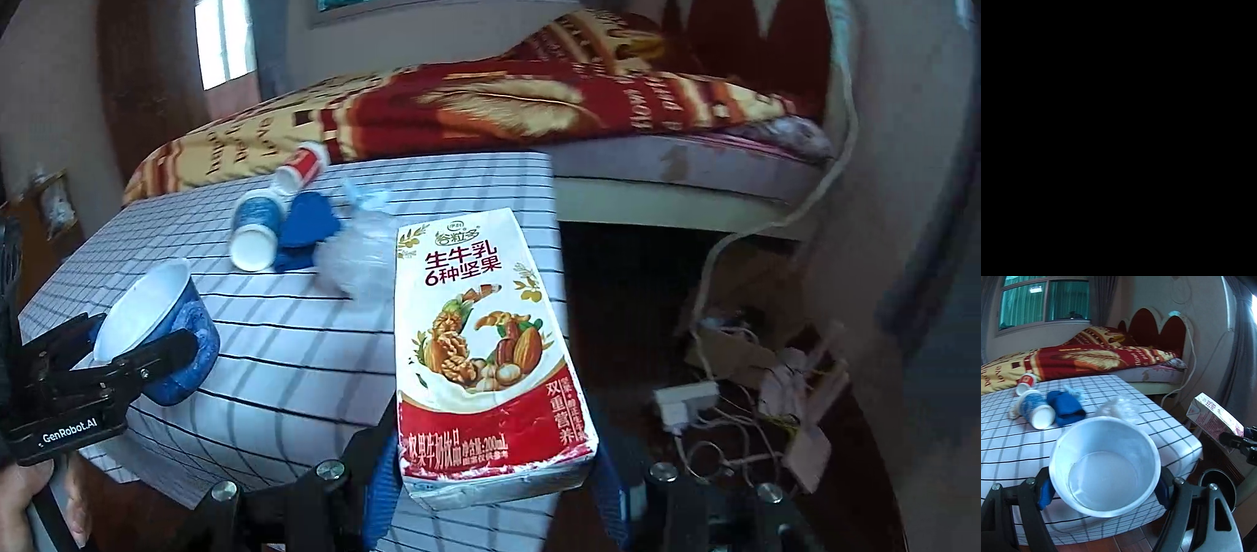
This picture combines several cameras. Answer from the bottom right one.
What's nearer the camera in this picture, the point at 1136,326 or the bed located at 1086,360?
The bed located at 1086,360 is in front.
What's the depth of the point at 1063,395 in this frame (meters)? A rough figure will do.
Estimated at 0.27 m.
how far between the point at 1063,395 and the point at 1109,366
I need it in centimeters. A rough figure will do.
Around 42 cm, point to point.
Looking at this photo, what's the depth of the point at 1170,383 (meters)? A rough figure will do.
The point at 1170,383 sits about 0.95 m away.
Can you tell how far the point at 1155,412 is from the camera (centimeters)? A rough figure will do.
Close to 33 cm.
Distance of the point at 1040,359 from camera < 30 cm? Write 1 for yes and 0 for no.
0
